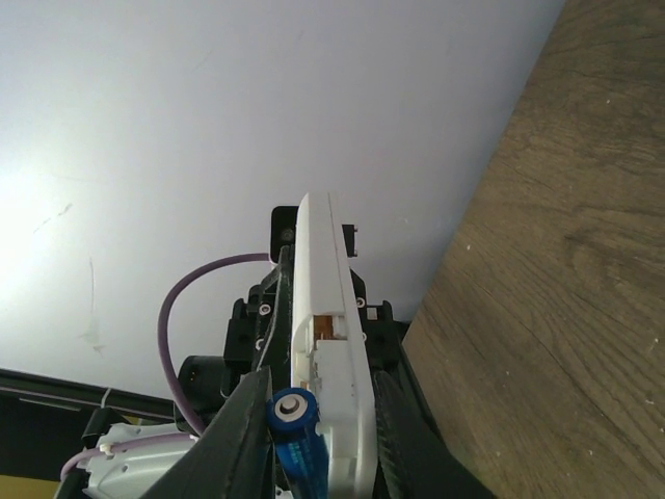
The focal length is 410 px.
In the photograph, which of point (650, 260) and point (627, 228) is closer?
point (650, 260)

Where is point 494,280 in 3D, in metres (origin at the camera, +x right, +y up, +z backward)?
(0.195, -0.037, -0.483)

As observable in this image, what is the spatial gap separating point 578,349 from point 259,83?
0.487 meters

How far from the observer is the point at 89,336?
2.297ft

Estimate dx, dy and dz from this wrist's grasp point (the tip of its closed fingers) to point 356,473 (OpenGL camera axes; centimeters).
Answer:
(0.4, -0.9, 1.7)

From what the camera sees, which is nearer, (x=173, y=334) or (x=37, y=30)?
(x=37, y=30)

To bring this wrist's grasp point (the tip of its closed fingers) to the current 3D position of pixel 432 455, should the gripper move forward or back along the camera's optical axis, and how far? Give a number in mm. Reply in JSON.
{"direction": "back", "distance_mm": 38}

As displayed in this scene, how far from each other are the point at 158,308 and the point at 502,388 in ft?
1.784

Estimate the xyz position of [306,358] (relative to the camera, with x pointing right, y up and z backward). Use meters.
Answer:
(-0.005, -0.024, -0.090)

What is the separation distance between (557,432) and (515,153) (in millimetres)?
326

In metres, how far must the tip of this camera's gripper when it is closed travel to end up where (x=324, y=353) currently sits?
0.014

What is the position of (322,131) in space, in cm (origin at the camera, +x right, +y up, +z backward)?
(-1.1, 17.0, -58.6)

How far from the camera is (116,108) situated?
0.550 m

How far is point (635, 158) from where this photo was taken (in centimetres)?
34.2

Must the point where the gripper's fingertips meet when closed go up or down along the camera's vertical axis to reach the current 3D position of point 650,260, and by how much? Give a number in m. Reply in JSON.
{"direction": "up", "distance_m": 0.026}

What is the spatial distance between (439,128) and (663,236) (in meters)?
0.354

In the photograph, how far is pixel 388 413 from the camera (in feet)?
0.231

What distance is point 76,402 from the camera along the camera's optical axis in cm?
72.1

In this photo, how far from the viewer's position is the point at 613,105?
379mm

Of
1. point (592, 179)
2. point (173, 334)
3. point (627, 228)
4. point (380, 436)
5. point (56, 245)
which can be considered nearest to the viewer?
point (380, 436)

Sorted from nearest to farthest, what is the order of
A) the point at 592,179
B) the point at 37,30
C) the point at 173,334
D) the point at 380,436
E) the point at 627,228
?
1. the point at 380,436
2. the point at 627,228
3. the point at 592,179
4. the point at 37,30
5. the point at 173,334

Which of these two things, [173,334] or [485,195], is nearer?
[485,195]

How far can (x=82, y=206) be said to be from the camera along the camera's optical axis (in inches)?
23.76

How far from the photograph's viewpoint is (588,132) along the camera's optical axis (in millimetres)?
399

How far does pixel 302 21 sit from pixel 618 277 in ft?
1.523

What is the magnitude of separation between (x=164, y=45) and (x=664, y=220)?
1.877 feet

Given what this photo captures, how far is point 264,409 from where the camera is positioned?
80mm
